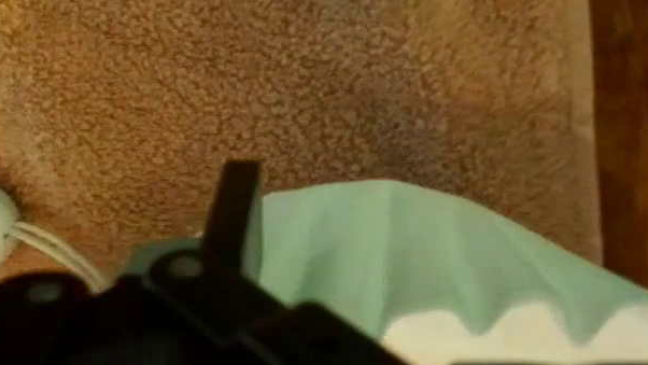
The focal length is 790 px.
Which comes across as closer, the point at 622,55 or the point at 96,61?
the point at 622,55

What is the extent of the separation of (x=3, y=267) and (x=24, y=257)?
0.038 ft

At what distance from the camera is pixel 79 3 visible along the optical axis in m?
0.25

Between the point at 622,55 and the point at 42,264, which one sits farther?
the point at 42,264

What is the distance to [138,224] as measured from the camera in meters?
0.26

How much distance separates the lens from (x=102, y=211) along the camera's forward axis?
26.7 centimetres

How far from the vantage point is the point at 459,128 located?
0.22 meters

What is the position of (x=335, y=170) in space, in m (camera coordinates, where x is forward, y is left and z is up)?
(0.240, -0.003, 0.004)

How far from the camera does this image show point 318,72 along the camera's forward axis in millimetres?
233

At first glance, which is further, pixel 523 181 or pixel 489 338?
pixel 523 181

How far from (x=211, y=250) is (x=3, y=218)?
0.17m

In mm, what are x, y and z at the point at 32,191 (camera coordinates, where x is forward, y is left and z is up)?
(278, 102, -3)

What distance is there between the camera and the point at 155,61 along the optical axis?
0.819 feet

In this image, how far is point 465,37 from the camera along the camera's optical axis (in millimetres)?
215

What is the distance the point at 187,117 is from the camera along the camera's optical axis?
25.1 cm

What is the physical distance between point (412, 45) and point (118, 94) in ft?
0.33

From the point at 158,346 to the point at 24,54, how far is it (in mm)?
179

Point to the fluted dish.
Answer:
[358, 243]
